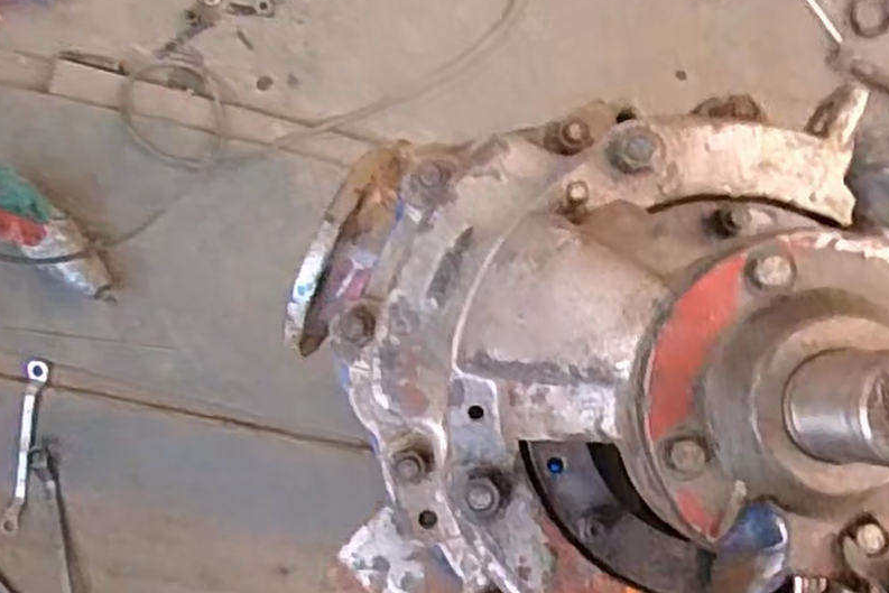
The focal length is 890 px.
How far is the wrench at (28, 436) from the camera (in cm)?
133.9
